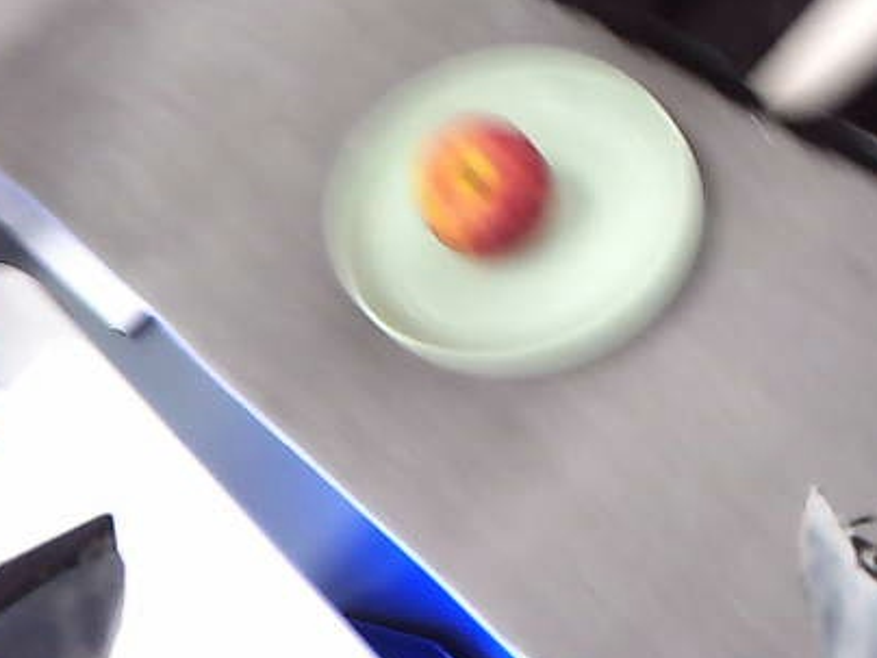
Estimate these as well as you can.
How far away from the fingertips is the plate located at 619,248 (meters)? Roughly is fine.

0.42

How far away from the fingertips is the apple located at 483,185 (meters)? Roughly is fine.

0.38

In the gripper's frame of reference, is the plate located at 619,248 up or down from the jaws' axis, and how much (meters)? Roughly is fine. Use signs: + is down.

0.07

